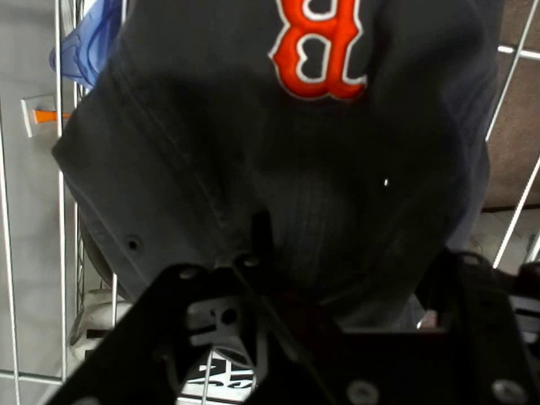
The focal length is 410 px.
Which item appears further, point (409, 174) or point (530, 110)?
point (530, 110)

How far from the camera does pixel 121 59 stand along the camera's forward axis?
152 mm

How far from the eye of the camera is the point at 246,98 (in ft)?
0.494

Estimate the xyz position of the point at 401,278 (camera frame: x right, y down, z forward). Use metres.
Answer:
(0.046, 0.026, 0.144)

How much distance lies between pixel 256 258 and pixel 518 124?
124.8 cm

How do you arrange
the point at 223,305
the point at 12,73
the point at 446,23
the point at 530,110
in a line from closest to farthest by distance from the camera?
the point at 223,305
the point at 446,23
the point at 12,73
the point at 530,110

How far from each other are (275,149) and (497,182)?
124.4cm

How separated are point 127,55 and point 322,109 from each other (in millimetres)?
74

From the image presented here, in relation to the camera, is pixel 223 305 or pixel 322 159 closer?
pixel 223 305

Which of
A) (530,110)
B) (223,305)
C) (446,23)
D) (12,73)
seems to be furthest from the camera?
(530,110)

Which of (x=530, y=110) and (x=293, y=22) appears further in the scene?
(x=530, y=110)

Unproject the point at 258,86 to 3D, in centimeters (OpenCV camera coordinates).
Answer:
(-0.4, -4.2, 15.0)

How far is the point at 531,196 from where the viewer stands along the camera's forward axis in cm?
121.5

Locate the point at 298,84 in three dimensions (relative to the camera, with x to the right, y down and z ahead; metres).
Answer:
(0.010, -0.043, 0.150)

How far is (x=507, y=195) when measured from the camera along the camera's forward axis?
1.218 m

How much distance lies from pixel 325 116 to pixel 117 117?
0.254ft

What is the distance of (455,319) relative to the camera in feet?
0.332

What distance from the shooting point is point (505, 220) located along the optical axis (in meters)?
1.110

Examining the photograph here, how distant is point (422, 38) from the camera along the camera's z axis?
140mm

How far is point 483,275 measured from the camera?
0.375 ft

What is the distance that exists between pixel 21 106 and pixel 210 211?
0.830 meters

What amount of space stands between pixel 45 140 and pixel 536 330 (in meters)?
0.983

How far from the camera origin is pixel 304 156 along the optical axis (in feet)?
0.493
